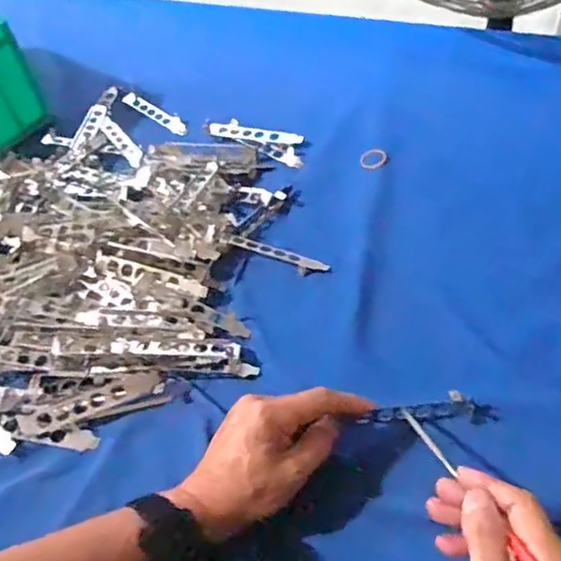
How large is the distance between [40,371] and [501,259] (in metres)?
0.450

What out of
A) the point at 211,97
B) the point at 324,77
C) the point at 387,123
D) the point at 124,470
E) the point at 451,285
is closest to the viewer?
the point at 124,470

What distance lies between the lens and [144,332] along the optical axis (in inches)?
22.82

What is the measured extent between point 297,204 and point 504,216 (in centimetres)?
22.3

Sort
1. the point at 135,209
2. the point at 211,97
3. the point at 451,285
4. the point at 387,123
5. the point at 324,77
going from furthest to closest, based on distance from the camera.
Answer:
the point at 211,97 → the point at 324,77 → the point at 387,123 → the point at 135,209 → the point at 451,285

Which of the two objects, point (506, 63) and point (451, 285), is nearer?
point (451, 285)

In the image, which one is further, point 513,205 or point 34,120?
point 34,120

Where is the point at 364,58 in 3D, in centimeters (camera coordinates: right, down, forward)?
(12.0, -31.0, 84.9)

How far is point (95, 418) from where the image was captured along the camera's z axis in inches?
21.86

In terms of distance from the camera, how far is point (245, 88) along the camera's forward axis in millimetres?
922

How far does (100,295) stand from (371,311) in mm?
261

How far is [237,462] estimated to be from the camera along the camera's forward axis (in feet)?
1.428

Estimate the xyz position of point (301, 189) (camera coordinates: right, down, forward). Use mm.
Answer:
(27, -104, 698)

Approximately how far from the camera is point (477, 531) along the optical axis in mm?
359

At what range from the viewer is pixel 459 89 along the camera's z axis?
790 millimetres

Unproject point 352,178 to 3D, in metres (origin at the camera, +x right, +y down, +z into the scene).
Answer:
(0.086, -0.119, 0.704)

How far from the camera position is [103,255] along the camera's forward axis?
63.9cm

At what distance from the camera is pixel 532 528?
13.85 inches

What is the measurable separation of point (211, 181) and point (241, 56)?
319 millimetres

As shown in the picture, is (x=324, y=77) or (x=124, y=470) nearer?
(x=124, y=470)

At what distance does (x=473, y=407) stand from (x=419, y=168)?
0.309 m

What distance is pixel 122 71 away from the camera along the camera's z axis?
1004 mm

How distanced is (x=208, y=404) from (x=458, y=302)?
0.820 ft
